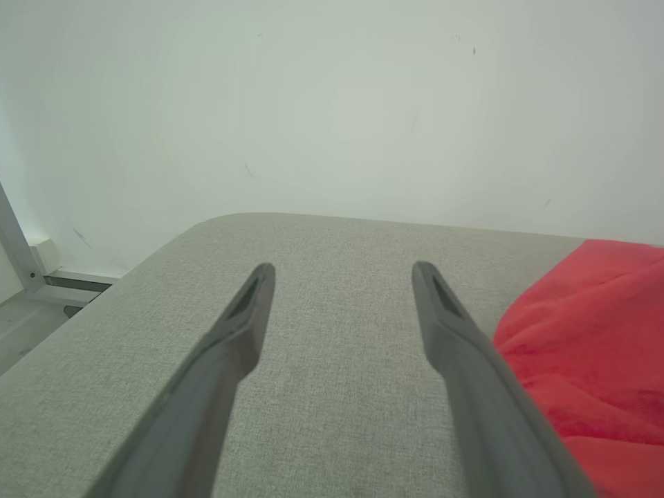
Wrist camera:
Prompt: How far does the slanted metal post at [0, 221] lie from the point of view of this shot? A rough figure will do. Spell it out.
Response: Seven hundred twelve millimetres.

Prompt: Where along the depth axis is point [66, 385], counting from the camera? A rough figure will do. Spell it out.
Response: Two hundred fifty millimetres.

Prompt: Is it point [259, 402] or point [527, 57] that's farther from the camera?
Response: Point [527, 57].

